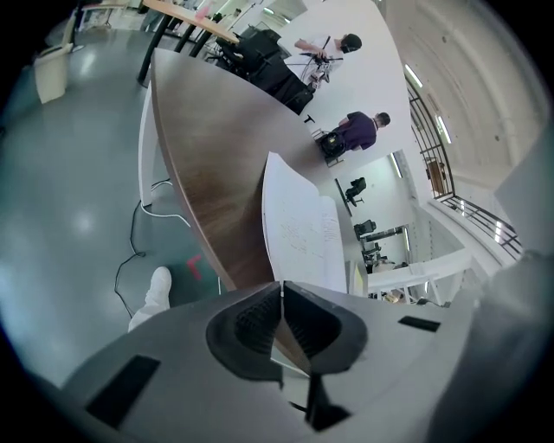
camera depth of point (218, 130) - 6.5 inches
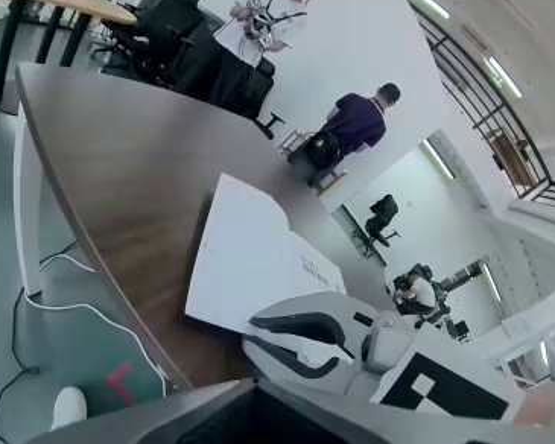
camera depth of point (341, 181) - 110.1 inches
